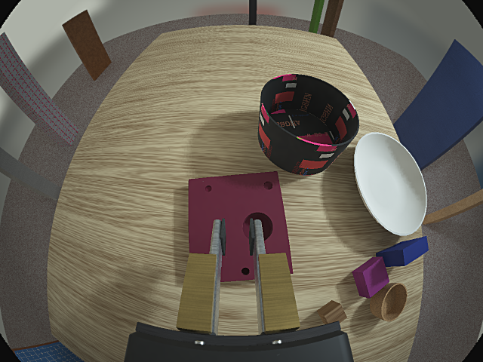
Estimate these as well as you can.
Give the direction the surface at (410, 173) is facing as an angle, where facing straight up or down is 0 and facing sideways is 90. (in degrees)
46°.
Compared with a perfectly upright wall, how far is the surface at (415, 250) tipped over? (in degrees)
90°.
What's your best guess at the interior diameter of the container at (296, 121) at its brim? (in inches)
5.3 inches.
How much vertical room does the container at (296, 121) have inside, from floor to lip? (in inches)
3.0 inches.
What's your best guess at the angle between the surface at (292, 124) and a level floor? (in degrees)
0°.
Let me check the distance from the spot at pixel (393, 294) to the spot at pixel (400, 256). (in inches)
3.4 inches.
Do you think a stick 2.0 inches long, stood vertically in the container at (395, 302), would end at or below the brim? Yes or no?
No.
